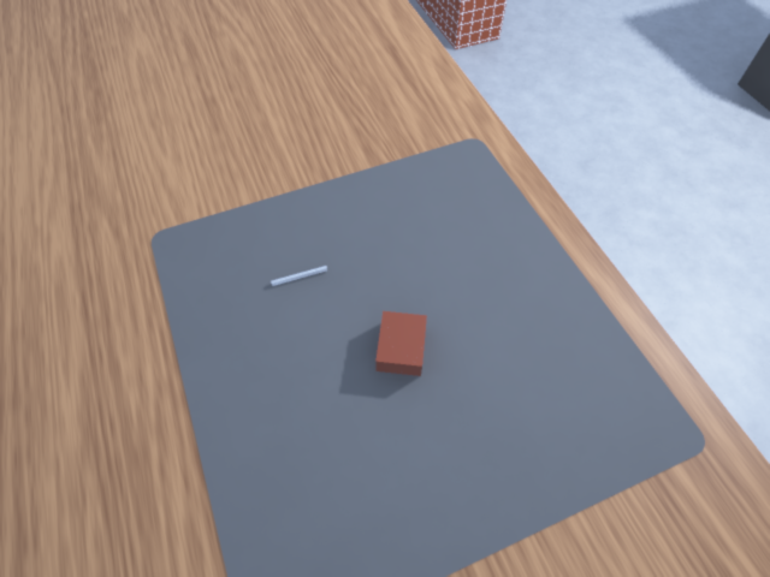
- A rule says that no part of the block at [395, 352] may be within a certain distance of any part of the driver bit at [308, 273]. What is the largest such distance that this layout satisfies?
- Approximately 2 in
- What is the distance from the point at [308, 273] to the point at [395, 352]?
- Approximately 4 in
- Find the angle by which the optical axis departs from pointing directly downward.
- Approximately 33°
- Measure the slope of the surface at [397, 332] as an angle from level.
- Approximately 0°
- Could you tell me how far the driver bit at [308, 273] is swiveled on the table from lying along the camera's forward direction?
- Approximately 71°
